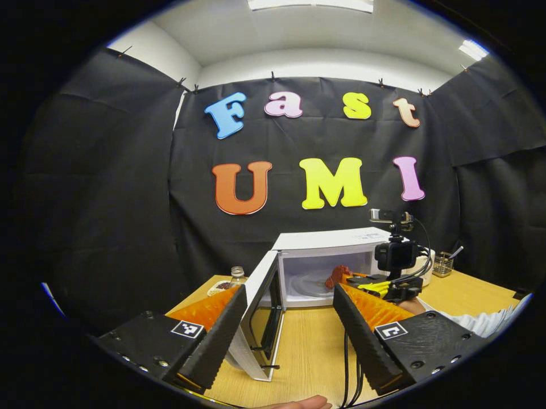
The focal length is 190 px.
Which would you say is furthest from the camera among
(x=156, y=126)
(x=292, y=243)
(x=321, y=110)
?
(x=321, y=110)

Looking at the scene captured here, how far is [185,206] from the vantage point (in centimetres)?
83.8

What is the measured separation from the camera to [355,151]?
868 millimetres

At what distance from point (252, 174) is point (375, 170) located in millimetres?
642

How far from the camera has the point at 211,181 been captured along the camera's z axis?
863 millimetres

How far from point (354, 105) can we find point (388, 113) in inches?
9.27

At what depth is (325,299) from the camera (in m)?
0.48

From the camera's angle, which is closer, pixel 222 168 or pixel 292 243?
pixel 292 243

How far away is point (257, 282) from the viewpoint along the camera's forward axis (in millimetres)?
265

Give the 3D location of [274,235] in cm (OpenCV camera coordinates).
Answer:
(0.8, 16.5, 84.0)

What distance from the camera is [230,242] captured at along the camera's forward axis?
83.9 cm

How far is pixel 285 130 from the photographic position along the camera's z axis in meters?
0.91

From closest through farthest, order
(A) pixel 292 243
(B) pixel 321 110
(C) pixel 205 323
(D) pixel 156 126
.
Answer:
(C) pixel 205 323, (A) pixel 292 243, (D) pixel 156 126, (B) pixel 321 110

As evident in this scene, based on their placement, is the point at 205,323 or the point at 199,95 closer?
the point at 205,323

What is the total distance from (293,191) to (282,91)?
0.73m

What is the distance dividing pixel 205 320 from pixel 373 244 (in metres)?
0.47

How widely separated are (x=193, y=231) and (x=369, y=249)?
78.4 cm

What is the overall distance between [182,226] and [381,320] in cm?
93.8

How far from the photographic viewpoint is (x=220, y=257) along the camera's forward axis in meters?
0.84

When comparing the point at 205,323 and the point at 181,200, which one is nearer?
the point at 205,323

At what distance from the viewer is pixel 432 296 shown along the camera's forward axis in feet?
1.12

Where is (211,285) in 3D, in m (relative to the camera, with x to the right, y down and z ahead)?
(-0.263, 0.370, 0.647)

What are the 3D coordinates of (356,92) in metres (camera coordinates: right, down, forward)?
(0.512, -0.841, 0.875)
